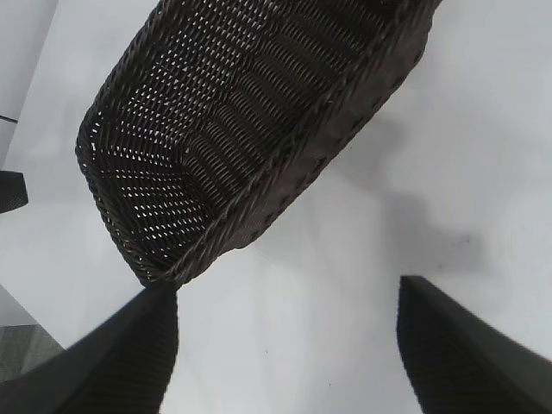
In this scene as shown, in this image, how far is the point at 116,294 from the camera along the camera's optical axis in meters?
0.468

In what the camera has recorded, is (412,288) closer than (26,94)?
Yes

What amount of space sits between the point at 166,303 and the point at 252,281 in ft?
0.866

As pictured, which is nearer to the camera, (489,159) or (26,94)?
(489,159)

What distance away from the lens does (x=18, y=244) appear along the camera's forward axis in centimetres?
57.4

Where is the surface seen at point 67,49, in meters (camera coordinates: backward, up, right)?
(-0.628, 0.208, -0.297)

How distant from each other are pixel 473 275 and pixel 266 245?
15.9 centimetres

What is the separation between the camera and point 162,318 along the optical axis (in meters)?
0.108

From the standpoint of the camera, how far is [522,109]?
0.295 metres

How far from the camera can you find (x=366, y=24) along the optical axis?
0.364 metres

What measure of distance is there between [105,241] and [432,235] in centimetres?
35.3

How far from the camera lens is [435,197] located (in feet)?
1.016

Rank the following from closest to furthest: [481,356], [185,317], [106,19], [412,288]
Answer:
[481,356], [412,288], [185,317], [106,19]

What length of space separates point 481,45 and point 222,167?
0.229 meters

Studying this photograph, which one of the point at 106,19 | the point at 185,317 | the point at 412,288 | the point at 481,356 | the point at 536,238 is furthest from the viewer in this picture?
the point at 106,19

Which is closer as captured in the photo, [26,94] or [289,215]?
[289,215]

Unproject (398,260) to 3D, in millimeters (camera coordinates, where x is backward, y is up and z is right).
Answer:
(-313, -45, 84)

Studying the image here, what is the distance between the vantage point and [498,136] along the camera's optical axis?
29.8 centimetres

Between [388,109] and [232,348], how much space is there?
9.07 inches

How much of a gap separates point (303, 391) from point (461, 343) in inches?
10.61

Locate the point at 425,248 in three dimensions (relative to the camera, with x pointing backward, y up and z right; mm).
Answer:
(-305, -35, 101)

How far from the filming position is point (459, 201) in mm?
301

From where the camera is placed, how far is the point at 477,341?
0.084 m
